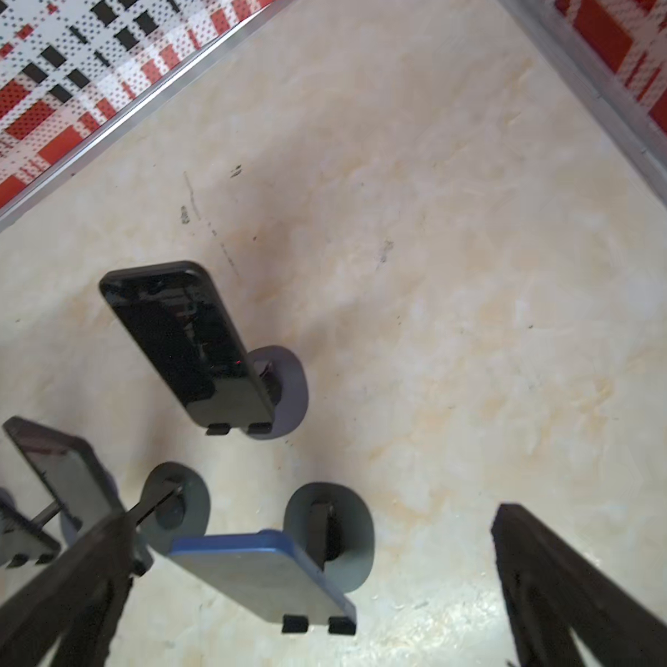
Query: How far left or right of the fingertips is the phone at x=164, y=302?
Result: 0.087 metres left
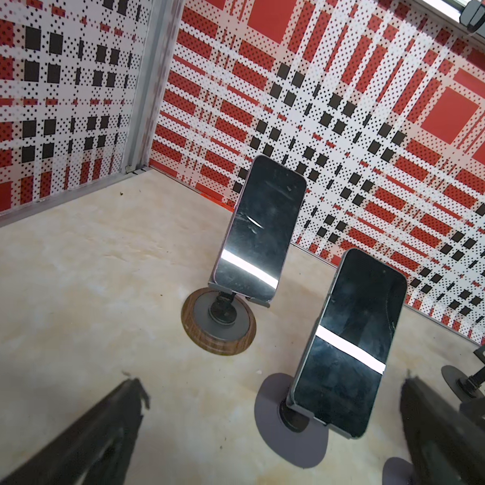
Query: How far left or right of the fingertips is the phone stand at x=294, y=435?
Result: 0.025 metres right
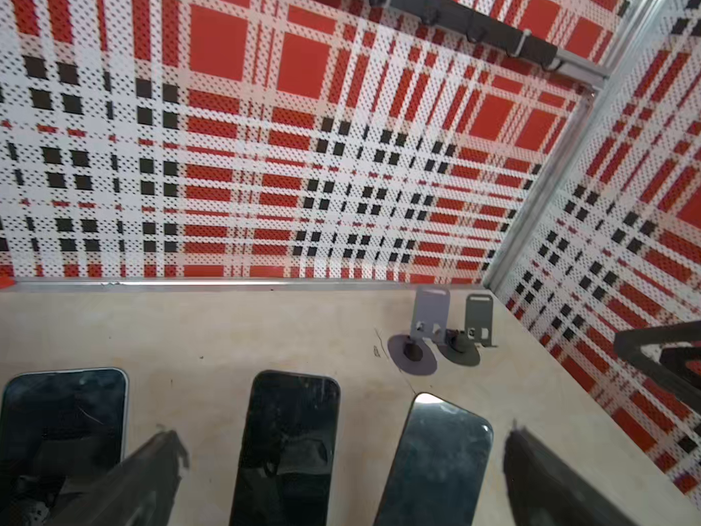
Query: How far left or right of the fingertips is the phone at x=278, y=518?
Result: 0.044 metres left
